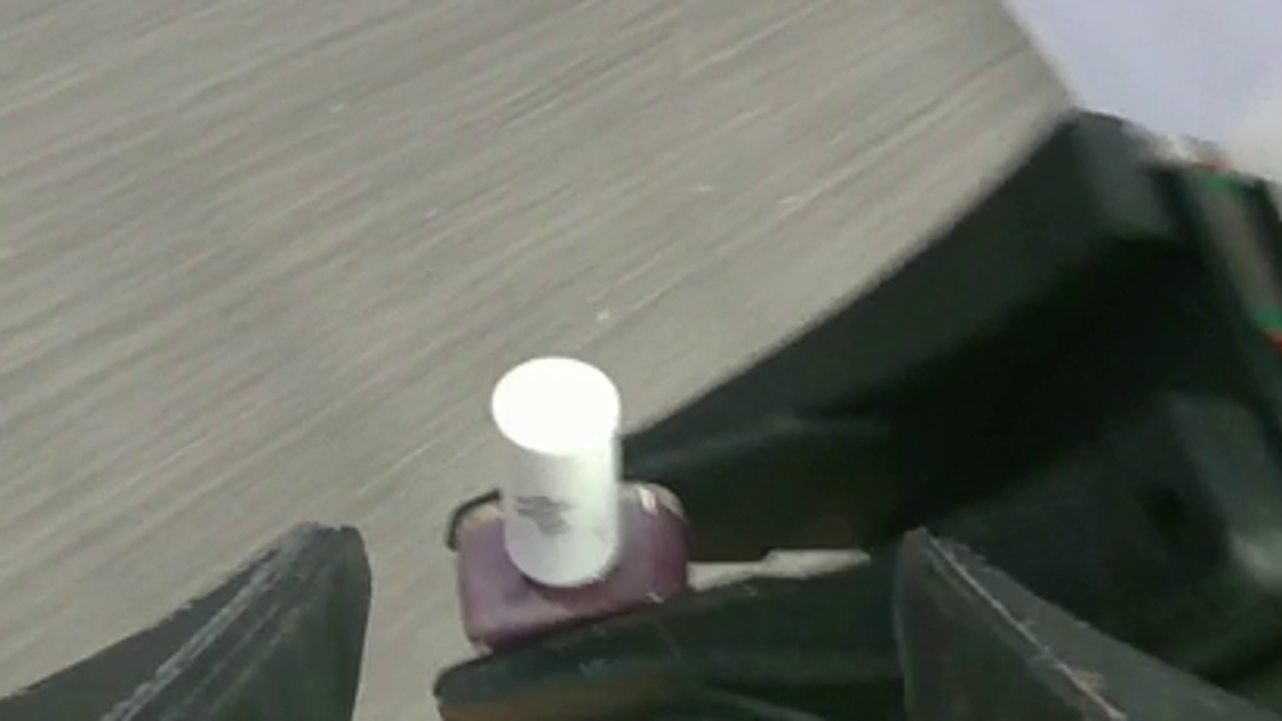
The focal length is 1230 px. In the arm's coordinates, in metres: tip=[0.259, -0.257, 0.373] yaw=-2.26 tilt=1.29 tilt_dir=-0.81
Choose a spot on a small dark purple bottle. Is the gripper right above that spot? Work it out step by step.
Small dark purple bottle: pixel (575, 544)
Going straight down, the gripper lands at: (548, 608)
Offset right in the picture ~ -0.001 m
Offset up in the picture ~ 0.006 m
Picture right, in the arm's axes = (cos(yaw), sin(yaw)) = (cos(-2.26), sin(-2.26)) = (-0.636, -0.772)
Picture up, in the arm's axes = (-sin(yaw), cos(yaw)) = (0.772, -0.636)
Move = offset right * picture right + offset up * picture up = -0.001 * (-0.636, -0.772) + 0.006 * (0.772, -0.636) = (0.005, -0.003) m
Goal = tip + move = (0.259, -0.257) + (0.005, -0.003) = (0.264, -0.260) m
Distance to move = sqrt(0.005**2 + (-0.003)**2) = 0.006 m
Lined up (within 0.02 m)? 0.006 < 0.02, so yes
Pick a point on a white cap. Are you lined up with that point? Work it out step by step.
White cap: pixel (553, 410)
Going straight down, the gripper lands at: (548, 608)
Offset right in the picture ~ -0.010 m
Offset up in the picture ~ 0.018 m
Picture right, in the arm's axes = (cos(yaw), sin(yaw)) = (cos(-2.26), sin(-2.26)) = (-0.636, -0.772)
Picture up, in the arm's axes = (-sin(yaw), cos(yaw)) = (0.772, -0.636)
Move = offset right * picture right + offset up * picture up = -0.010 * (-0.636, -0.772) + 0.018 * (0.772, -0.636) = (0.020, -0.004) m
Goal = tip + move = (0.259, -0.257) + (0.020, -0.004) = (0.279, -0.261) m
Distance to move = sqrt(0.020**2 + (-0.004)**2) = 0.02040 m
Lined up (within 0.02 m)? 0.02040 >= 0.02, so no
